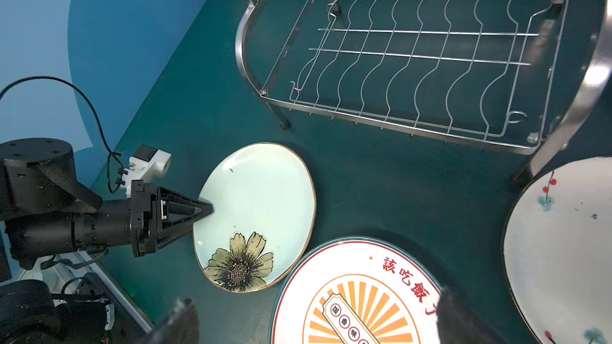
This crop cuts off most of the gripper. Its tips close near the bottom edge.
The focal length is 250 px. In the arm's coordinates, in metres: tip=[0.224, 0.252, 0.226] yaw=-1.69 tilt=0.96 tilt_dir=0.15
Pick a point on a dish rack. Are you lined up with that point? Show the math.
Dish rack: at (422, 49)
Where the gripper would land, going straight down: (379, 306)
Offset right in the image: about 0.097 m
Offset up in the image: about 0.313 m
Image right, in the arm's axes = (cos(yaw), sin(yaw)) = (cos(-1.69), sin(-1.69)) = (-0.119, -0.993)
Image up, in the arm's axes = (-sin(yaw), cos(yaw)) = (0.993, -0.119)
Move = offset right * image right + offset up * image up = 0.097 * (-0.119, -0.993) + 0.313 * (0.993, -0.119) = (0.299, -0.134) m
Target = tip + move = (0.224, 0.252) + (0.299, -0.134) = (0.523, 0.118) m
Distance to move = sqrt(0.299^2 + (-0.134)^2) = 0.328 m
Lined up (within 0.02 m)? 0.328 >= 0.02, so no
